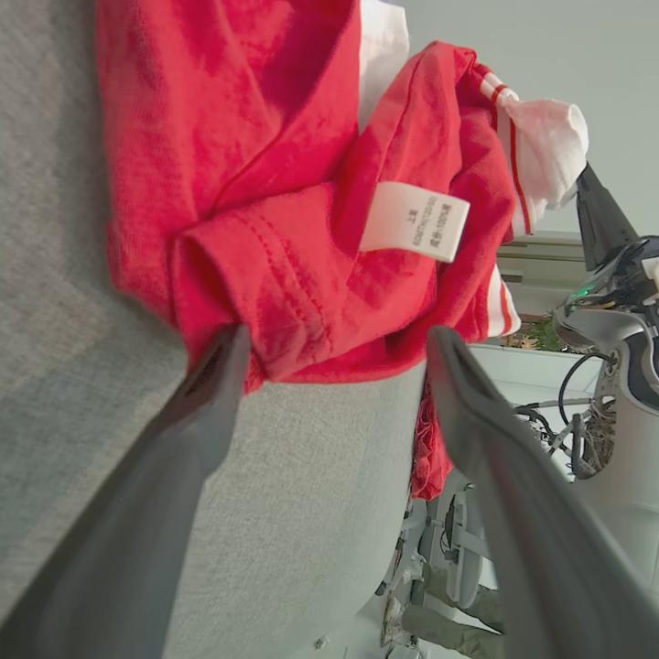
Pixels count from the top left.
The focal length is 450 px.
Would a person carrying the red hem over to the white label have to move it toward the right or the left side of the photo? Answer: right
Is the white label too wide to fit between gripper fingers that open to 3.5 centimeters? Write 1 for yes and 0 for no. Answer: 0
